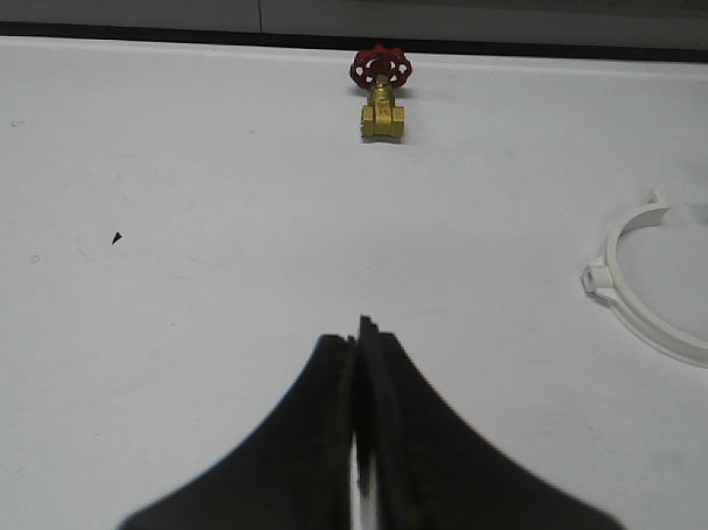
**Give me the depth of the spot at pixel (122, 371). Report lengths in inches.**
13.4 in.

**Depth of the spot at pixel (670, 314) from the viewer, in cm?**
38.5 cm.

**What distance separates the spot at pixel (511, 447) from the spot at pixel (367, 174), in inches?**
8.8 in.

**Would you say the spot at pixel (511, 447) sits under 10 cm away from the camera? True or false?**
False.

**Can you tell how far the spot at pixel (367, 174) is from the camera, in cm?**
44.6 cm.

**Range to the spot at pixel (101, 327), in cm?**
35.6 cm.

